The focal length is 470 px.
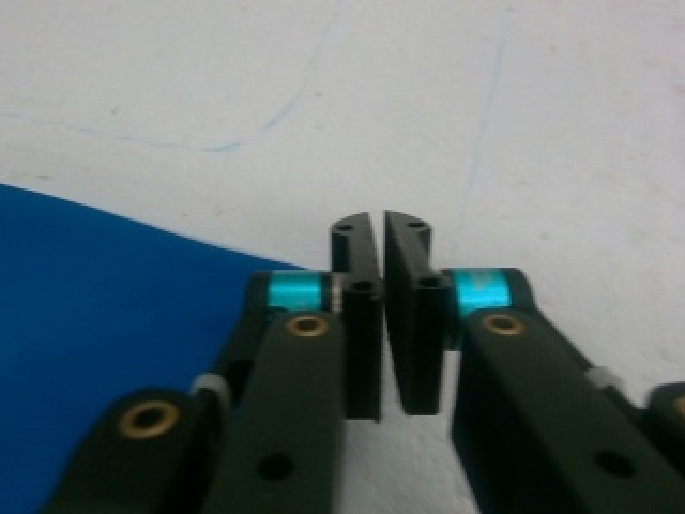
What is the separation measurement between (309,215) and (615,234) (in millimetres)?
94

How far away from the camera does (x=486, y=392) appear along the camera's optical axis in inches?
2.58

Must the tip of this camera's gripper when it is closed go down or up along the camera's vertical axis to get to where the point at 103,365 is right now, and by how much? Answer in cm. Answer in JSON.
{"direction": "down", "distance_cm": 2.5}

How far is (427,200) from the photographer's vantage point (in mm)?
153

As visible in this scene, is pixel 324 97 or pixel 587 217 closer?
pixel 587 217

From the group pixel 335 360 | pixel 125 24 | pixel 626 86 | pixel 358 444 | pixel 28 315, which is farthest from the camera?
pixel 125 24

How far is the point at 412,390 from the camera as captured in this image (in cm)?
8.9

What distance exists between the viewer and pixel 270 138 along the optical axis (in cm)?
17.4

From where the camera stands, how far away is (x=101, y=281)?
14.7 cm

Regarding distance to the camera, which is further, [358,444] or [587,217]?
[587,217]

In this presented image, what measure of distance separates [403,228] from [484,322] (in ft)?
0.12

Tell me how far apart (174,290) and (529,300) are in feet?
0.35

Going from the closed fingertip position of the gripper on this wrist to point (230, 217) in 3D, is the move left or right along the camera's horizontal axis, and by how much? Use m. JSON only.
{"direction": "left", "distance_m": 0.044}

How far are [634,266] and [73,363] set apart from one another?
0.543 feet

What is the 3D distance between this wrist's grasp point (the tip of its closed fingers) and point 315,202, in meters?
0.05

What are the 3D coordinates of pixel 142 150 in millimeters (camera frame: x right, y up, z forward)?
(-78, 41, 179)

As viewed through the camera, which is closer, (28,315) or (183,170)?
(28,315)

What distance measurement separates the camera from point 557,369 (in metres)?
0.06

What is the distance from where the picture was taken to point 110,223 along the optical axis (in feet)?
0.53

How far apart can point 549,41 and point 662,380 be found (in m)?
0.13

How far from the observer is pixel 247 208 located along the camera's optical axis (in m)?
0.16

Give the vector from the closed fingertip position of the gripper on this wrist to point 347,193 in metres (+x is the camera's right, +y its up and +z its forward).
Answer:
(-0.004, 0.028, 0.046)

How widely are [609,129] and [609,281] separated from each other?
57mm

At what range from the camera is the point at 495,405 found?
0.06 metres

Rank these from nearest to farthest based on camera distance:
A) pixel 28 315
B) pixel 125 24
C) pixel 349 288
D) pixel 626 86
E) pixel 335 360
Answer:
pixel 335 360
pixel 349 288
pixel 28 315
pixel 626 86
pixel 125 24

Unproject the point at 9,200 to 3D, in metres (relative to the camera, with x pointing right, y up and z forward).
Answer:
(-0.124, 0.021, 0.168)

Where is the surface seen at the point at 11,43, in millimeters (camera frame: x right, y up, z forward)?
(-164, 106, 224)
